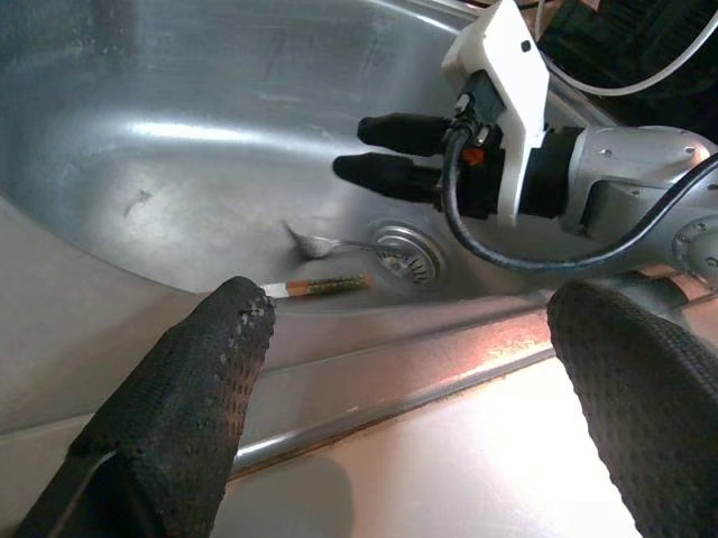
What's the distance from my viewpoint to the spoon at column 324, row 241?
Estimated at 45.5cm.
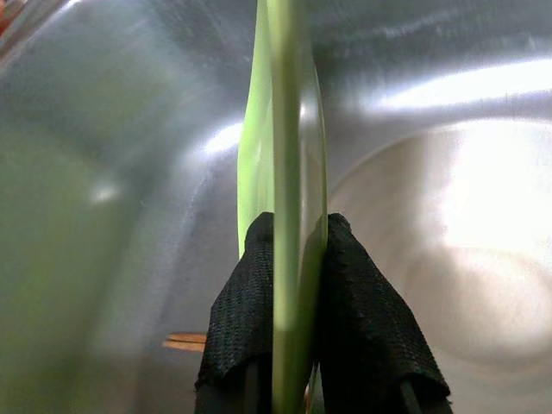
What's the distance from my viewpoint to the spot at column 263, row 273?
Estimated at 6.9cm.
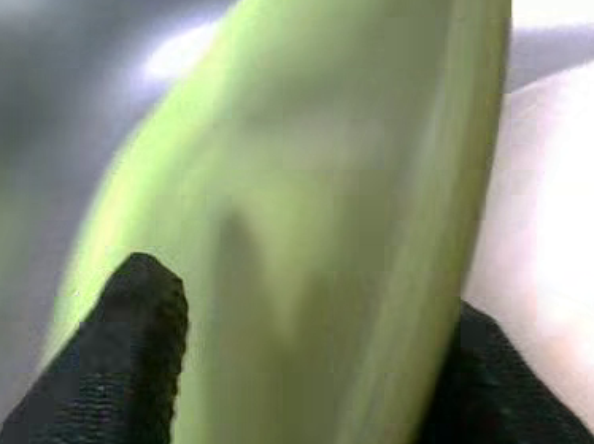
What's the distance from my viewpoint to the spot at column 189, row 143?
Estimated at 18.3cm.
